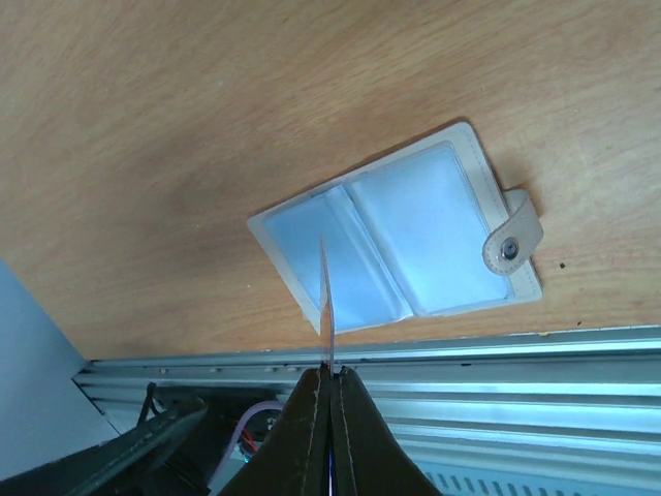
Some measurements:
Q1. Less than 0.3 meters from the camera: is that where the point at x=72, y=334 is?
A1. nope

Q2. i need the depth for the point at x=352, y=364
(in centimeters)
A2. 33.5 centimeters

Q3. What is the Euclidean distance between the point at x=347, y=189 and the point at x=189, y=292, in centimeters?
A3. 20.1 centimeters

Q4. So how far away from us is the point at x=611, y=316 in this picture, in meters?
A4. 0.208 meters

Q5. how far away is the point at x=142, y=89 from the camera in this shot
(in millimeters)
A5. 263 millimeters

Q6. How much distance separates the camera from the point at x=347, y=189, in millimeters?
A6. 230 millimeters

